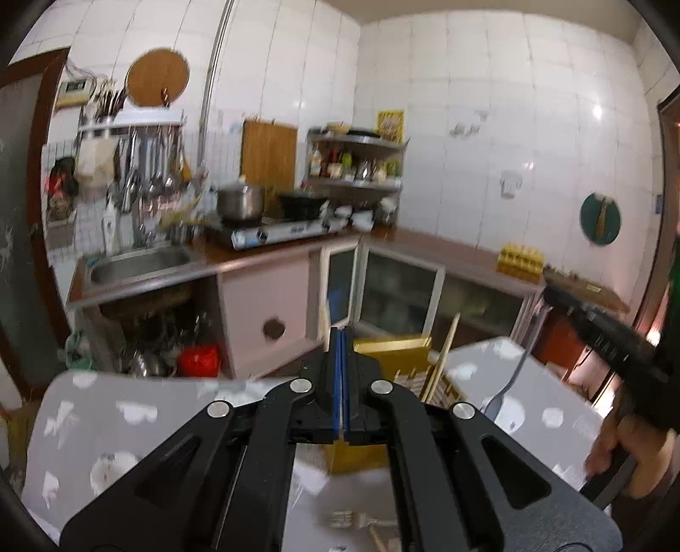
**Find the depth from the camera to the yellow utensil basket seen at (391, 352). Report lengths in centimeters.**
29

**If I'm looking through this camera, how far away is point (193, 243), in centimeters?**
116

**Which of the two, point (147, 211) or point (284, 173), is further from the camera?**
point (284, 173)

